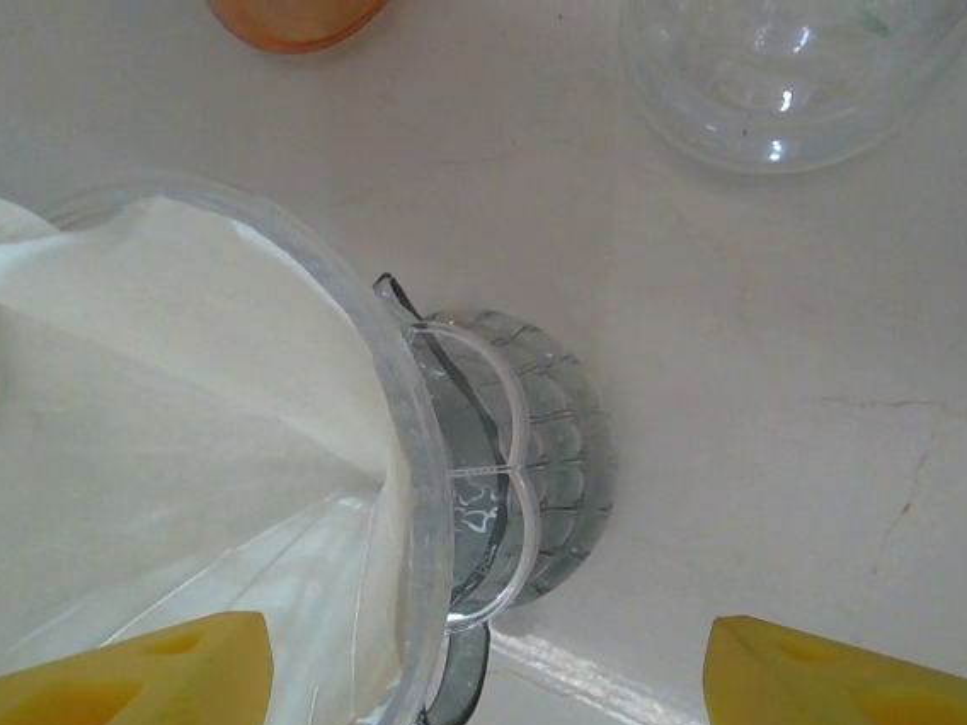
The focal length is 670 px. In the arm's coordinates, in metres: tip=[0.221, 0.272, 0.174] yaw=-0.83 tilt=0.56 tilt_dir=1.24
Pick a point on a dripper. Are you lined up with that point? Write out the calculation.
Dripper: at (419, 496)
Where the gripper would land: (610, 511)
Error right in the picture ~ -0.007 m
Error up in the picture ~ 0.022 m
Picture right, in the arm's axes = (cos(yaw), sin(yaw)) = (cos(-0.83), sin(-0.83)) = (0.675, -0.738)
Picture up, in the arm's axes = (-sin(yaw), cos(yaw)) = (0.738, 0.675)
Move = error right * picture right + error up * picture up = -0.007 * (0.675, -0.738) + 0.022 * (0.738, 0.675) = (0.012, 0.020) m
New position = tip + move = (0.221, 0.272) + (0.012, 0.020) = (0.233, 0.292) m
Length of the move = sqrt(0.012**2 + 0.020**2) = 0.023 m
Lined up (within 0.02 m)? 0.023 >= 0.02, so no
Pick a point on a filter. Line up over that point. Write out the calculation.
Filter: at (142, 445)
Where the gripper would land: (610, 511)
Error right in the picture ~ -0.078 m
Error up in the picture ~ 0.026 m
Picture right, in the arm's axes = (cos(yaw), sin(yaw)) = (cos(-0.83), sin(-0.83)) = (0.675, -0.738)
Picture up, in the arm's axes = (-sin(yaw), cos(yaw)) = (0.738, 0.675)
Move = error right * picture right + error up * picture up = -0.078 * (0.675, -0.738) + 0.026 * (0.738, 0.675) = (-0.033, 0.075) m
New position = tip + move = (0.221, 0.272) + (-0.033, 0.075) = (0.188, 0.347) m
Length of the move = sqrt((-0.033)**2 + 0.075**2) = 0.082 m
Lined up before the move (within 0.02 m)? 0.082 >= 0.02, so no
